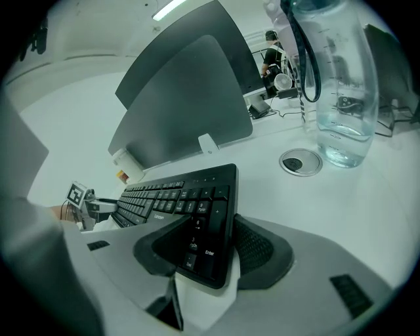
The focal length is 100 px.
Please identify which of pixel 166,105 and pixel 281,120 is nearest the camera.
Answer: Pixel 166,105, by the look of it.
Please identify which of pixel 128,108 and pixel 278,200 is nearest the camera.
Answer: Pixel 278,200, by the look of it.
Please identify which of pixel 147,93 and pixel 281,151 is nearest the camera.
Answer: Pixel 281,151, by the look of it.
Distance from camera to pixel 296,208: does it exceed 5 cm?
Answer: Yes
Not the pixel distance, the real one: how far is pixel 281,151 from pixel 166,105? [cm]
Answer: Roughly 29.5 cm.
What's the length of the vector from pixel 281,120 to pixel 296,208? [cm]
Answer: I'd say 29.5 cm.
